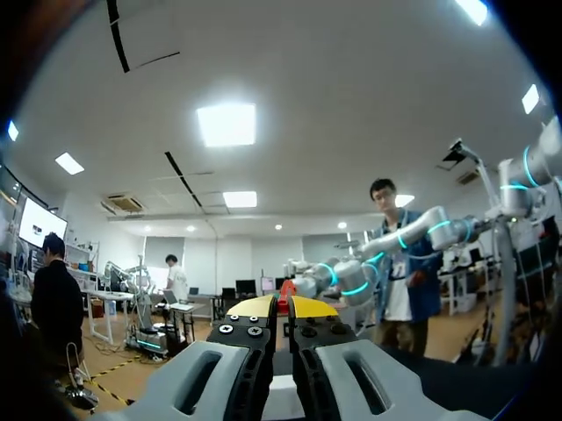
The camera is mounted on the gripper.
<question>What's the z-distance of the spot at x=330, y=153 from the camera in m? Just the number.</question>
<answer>2.37</answer>
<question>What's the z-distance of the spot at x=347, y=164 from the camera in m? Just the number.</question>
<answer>2.64</answer>
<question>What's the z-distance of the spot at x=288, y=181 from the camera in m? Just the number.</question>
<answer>3.03</answer>
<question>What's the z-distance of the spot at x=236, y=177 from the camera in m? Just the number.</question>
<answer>2.75</answer>
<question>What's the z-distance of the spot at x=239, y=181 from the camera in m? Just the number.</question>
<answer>2.86</answer>
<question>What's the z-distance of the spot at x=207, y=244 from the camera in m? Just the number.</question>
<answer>5.30</answer>
